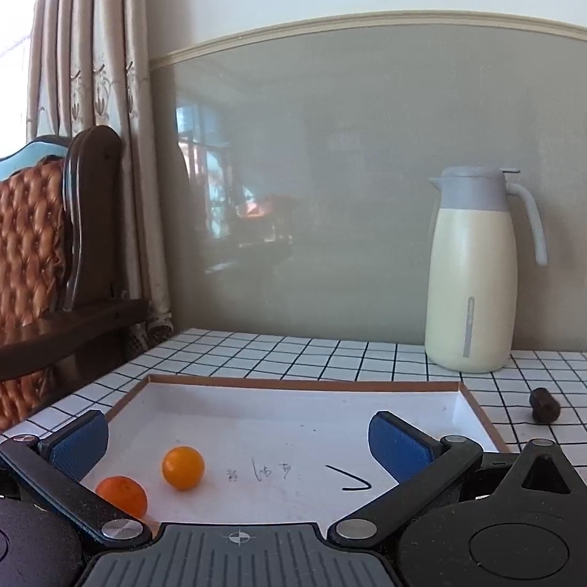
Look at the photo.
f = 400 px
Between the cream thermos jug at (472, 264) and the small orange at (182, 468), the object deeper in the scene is the cream thermos jug.
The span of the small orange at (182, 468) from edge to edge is 34 mm.
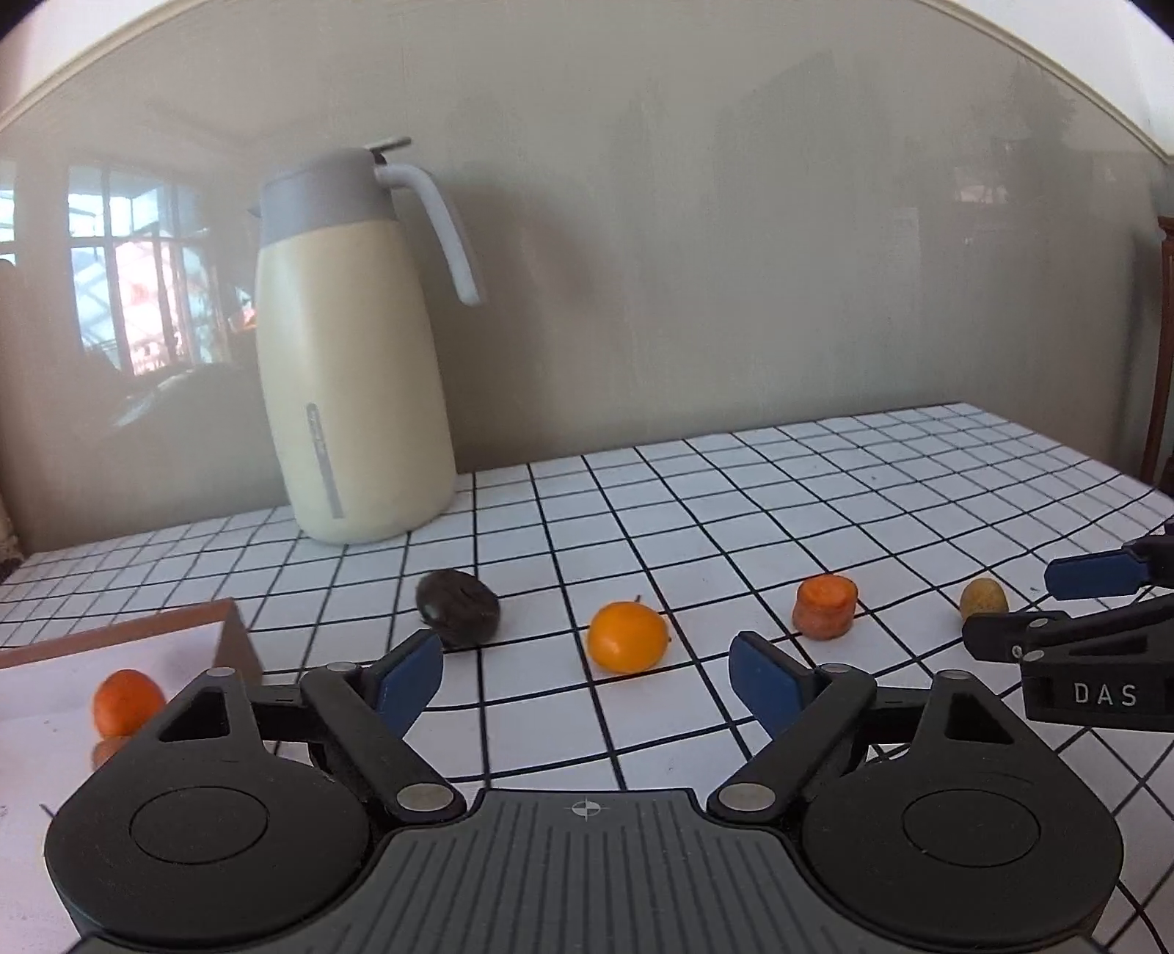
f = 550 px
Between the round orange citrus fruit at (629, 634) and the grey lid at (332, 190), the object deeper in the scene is the grey lid.
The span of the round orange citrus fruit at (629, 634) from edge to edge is 33 mm.
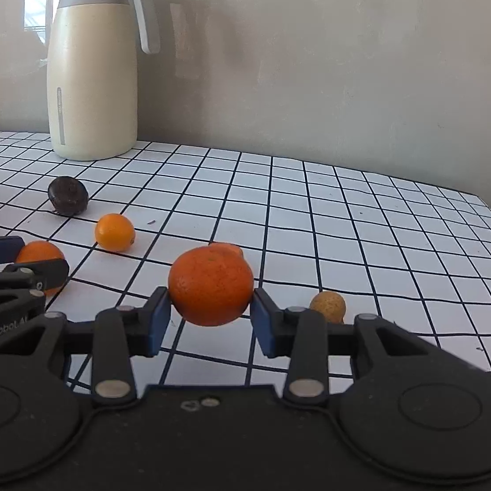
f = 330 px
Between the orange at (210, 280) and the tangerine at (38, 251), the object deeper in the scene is the tangerine.
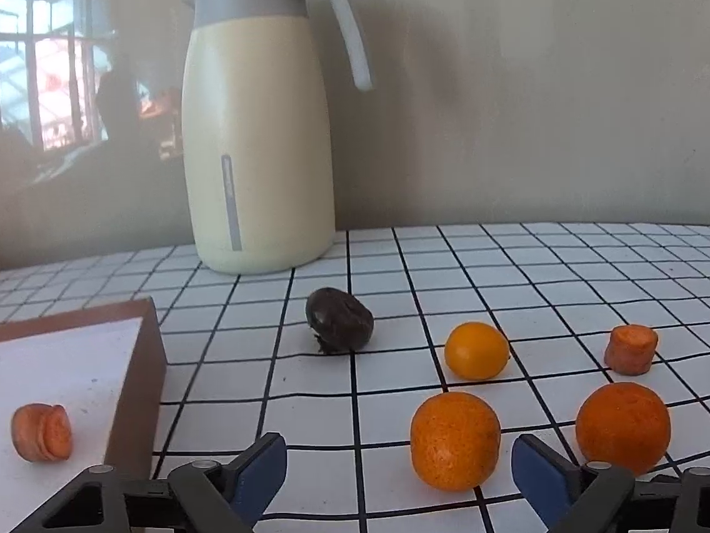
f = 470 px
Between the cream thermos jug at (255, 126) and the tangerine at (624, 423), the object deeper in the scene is the cream thermos jug.
